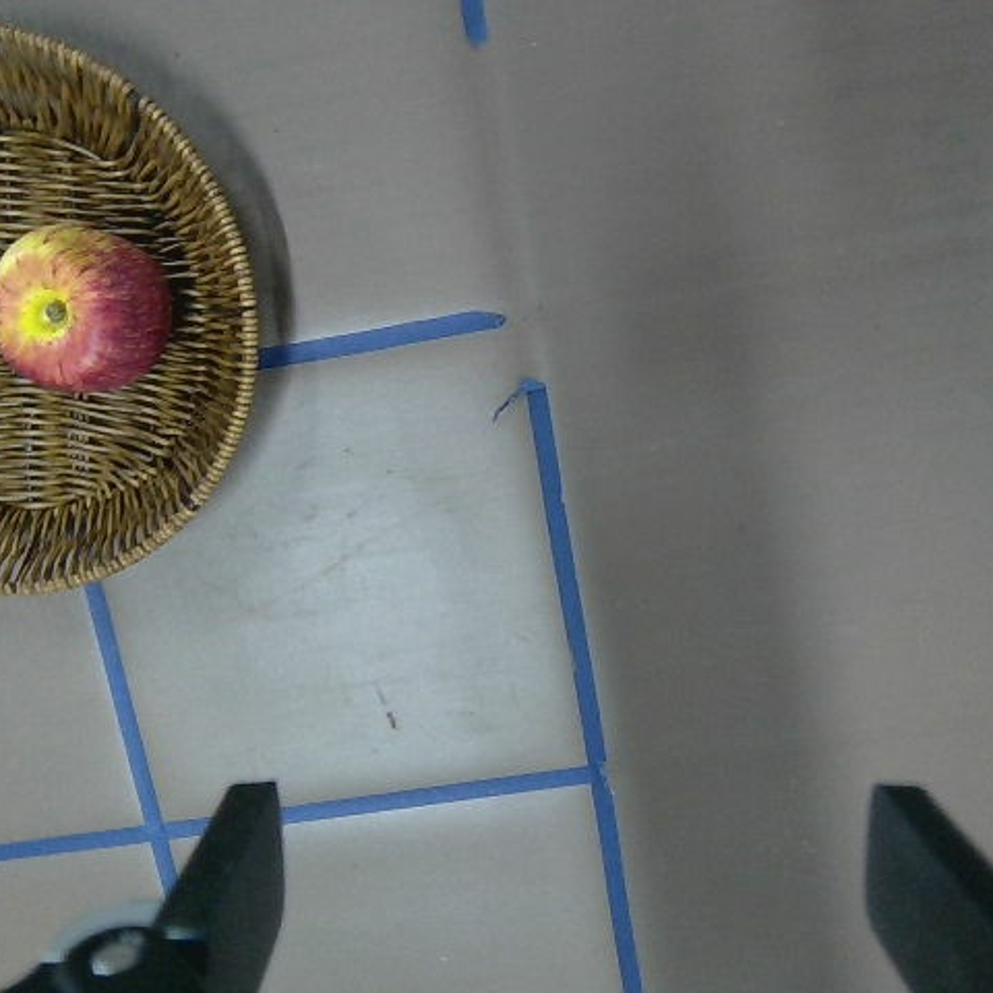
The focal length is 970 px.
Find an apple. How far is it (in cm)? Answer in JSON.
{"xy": [81, 298], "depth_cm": 39.1}
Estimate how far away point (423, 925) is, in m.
0.522
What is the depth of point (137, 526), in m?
0.455
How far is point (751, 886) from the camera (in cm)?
50.9
